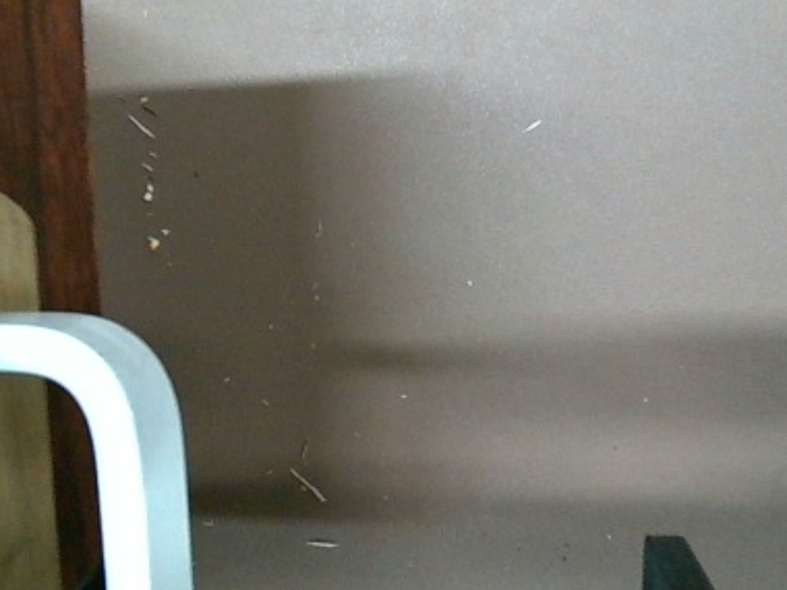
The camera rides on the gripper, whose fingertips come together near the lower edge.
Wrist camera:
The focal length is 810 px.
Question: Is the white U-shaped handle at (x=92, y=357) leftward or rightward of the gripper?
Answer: For the white U-shaped handle at (x=92, y=357), it's left.

